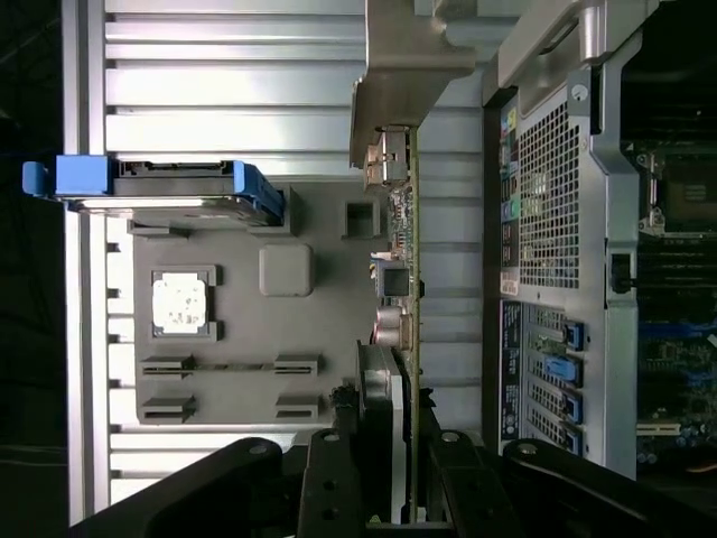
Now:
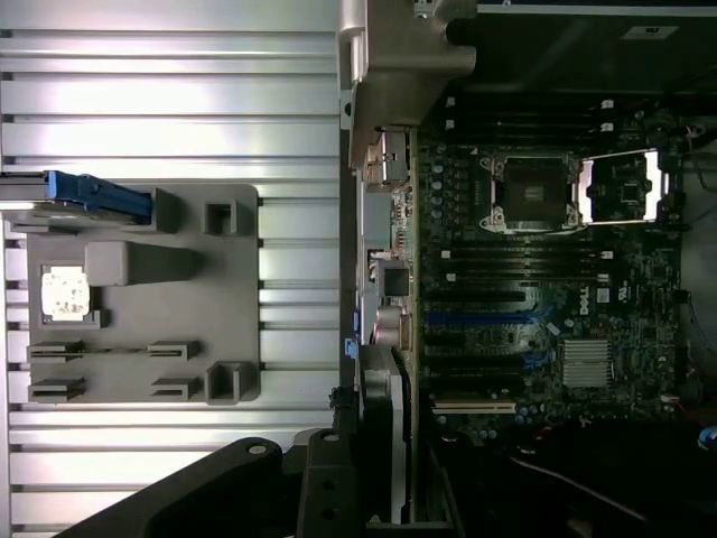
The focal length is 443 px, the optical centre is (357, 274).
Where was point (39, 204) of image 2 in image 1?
[215, 200]
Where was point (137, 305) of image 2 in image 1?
[254, 316]
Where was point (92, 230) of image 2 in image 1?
[210, 232]
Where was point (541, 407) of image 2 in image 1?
[702, 428]
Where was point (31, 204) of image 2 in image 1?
[201, 200]
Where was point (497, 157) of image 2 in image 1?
[657, 153]
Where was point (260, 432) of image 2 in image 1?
hidden
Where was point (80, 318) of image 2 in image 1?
[194, 331]
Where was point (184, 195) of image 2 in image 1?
[307, 194]
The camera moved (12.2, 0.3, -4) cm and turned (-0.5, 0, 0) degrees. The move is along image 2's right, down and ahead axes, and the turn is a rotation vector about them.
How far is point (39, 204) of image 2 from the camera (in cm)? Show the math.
In image 1: (215, 200)
Lens distortion: small
With the camera's turn undone = (215, 200) rotated by (0.5, 0, 0) degrees = (215, 196)
Disparity in x = 215 - 39 = 176 px
Pixels from centre = 215 - 357 = -142 px
Depth = (focal length · move right - pixels from centre · move ahead) / disparity = (443 · 12.2 - (-142) · (-4)) / 176 = (5404.6 - 568) / 176 = 4836.6 / 176 = 27.5 cm
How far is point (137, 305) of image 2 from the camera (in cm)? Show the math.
In image 1: (254, 316)
Lens distortion: small
With the camera's turn undone = (254, 316) rotated by (0.5, 0, 0) degrees = (254, 312)
Disparity in x = 254 - 137 = 117 px
Pixels from centre = 254 - 357 = -103 px
Depth = (focal length · move right - pixels from centre · move ahead) / disparity = (443 · 12.2 - (-103) · (-4)) / 117 = (5404.6 - 412) / 117 = 4992.6 / 117 = 42.7 cm
